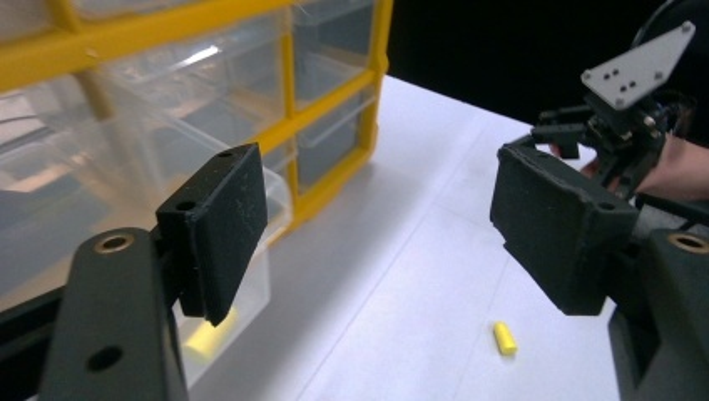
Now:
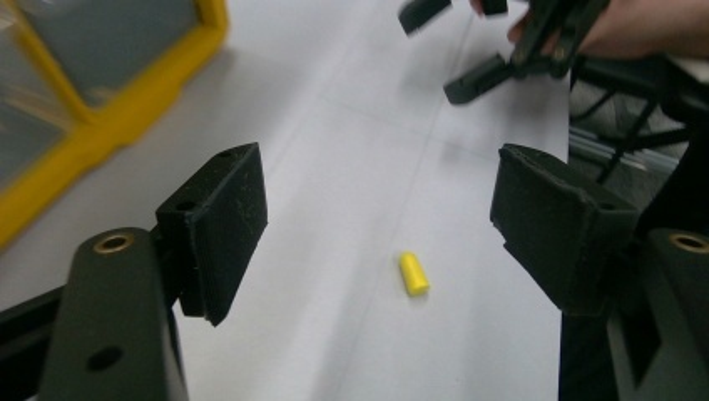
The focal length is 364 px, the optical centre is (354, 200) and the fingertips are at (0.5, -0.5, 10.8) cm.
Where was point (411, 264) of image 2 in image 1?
[502, 331]
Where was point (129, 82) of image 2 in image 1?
[316, 182]
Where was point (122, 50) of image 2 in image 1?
[319, 163]
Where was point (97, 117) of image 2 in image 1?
[299, 202]
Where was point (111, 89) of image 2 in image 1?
[308, 185]
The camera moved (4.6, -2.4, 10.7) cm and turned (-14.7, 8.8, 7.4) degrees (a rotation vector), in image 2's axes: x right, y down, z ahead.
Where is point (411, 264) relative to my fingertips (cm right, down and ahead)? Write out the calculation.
Same point in image 1: (502, 331)
Lens distortion: small
Corrected for the turn = (502, 331) rotated by (14.7, -8.8, -7.4) degrees = (443, 214)
Shift in y = 214 - 264 = -50 px
Pixels from centre = 214 - 200 = 14 px
Depth = (focal length × move down - pixels from centre × move ahead) / shift = (364 × (-2.4) - 14 × 10.7) / (-50) = (-873.6 - 149.8) / (-50) = -1023.4 / (-50) = 20.5 cm
Right of the camera = (x - centre x) × depth / focal length = (411 - 354) × 20.5 / 364 = 3.2 cm
Down from the camera = (y - centre y) × depth / focal length = (264 - 200) × 20.5 / 364 = 3.6 cm
From the fingertips = (right, down, depth) - fingertips = (3.2, 3.6, 20.5) - (0.5, -0.5, 10.8) = (2.7, 4.1, 9.7) cm
Would the fingertips close on that exact spot? no
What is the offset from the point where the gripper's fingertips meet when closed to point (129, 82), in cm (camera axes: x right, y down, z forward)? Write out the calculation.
Same point in image 1: (316, 182)
Lens distortion: small
Corrected for the turn = (316, 182) rotated by (14.7, -8.8, -7.4) degrees = (246, 92)
Shift in x = 246 - 129 = 117 px
Pixels from centre = 246 - 354 = -108 px
Depth = (focal length × move right - pixels from centre × move ahead) / shift = (364 × 4.6 - (-108) × 10.7) / 117 = (1674.4 - (-1155.6)) / 117 = 2830 / 117 = 24.2 cm
Right of the camera ≈ -15.1 cm
Down from the camera ≈ -8.0 cm
From the fingertips = (right, down, depth) - fingertips = (-15.1, -8.0, 24.2) - (0.5, -0.5, 10.8) = (-15.6, -7.5, 13.4) cm
Would the fingertips close on that exact spot? no
